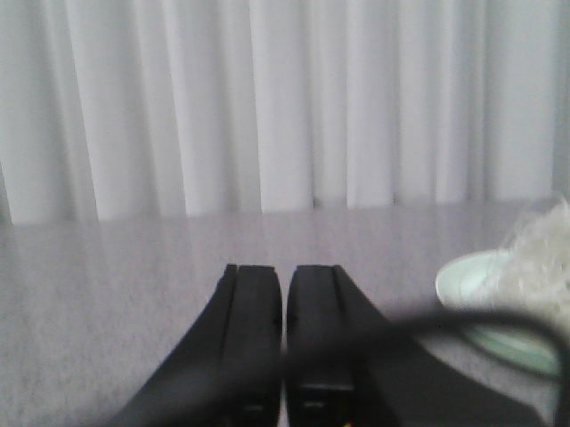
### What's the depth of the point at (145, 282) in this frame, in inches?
About 18.9 in

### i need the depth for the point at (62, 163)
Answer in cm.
About 77.2 cm

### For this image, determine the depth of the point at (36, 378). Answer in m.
About 0.317 m

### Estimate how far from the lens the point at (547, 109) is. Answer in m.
About 0.674 m

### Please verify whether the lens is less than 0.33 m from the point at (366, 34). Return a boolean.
False

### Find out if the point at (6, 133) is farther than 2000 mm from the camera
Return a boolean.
False

